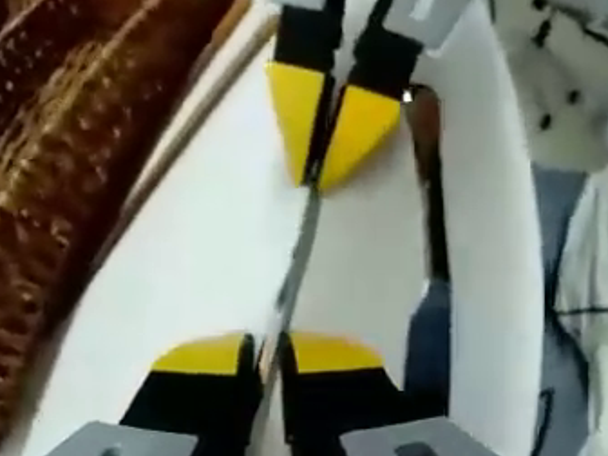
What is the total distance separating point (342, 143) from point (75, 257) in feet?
0.364

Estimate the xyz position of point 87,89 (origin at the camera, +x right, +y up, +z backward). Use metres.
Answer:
(-0.079, 0.050, -0.118)

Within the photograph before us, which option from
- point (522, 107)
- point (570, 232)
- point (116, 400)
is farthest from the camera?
point (522, 107)

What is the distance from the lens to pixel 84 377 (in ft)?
0.374

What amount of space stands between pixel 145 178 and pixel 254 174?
0.154 feet

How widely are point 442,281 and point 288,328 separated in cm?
6.1

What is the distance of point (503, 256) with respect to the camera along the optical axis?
0.150 meters

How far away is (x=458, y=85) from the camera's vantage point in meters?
0.194

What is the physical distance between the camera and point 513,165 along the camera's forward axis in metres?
0.172

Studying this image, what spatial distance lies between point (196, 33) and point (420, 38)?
126mm

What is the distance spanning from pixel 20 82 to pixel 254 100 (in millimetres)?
138

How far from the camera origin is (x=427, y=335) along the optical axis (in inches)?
5.23

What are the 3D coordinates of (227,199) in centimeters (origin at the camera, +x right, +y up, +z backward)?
(-3.1, 1.1, -15.2)

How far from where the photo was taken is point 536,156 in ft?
3.693

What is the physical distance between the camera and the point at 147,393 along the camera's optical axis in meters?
0.076

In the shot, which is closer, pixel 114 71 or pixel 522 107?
pixel 114 71

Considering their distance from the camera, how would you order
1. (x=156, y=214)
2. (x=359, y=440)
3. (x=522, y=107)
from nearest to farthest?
(x=359, y=440)
(x=156, y=214)
(x=522, y=107)

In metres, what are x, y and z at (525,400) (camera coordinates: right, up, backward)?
(0.090, -0.071, -0.123)

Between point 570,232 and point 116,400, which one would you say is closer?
point 116,400

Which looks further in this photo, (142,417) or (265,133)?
(265,133)

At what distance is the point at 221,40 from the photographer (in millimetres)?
196

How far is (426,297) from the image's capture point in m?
0.139

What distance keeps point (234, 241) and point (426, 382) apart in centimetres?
8.9
